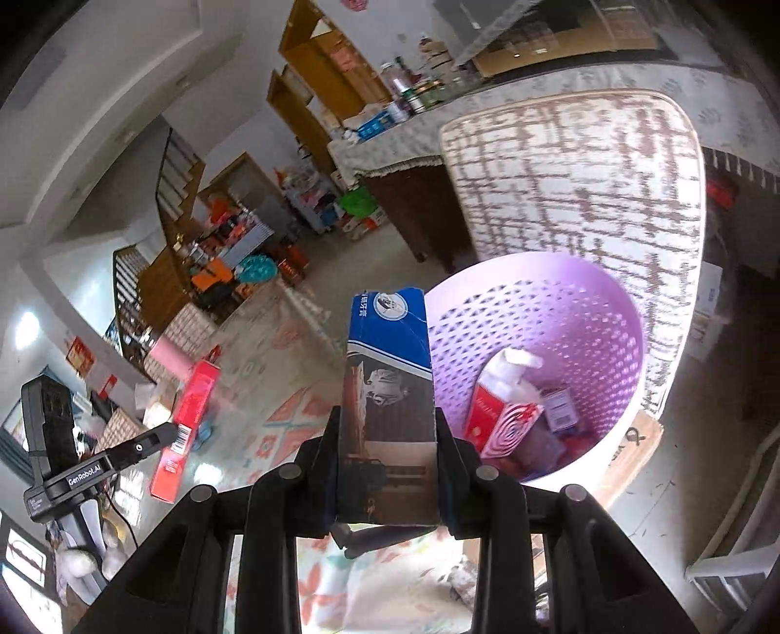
1. Which edge of the photo, right or left, is the red carton located at 190,408 farther from?
right
2. If a hook dragged the red carton located at 190,408 horizontally until it reached the nearer side edge of the picture, would it move left or right?
left
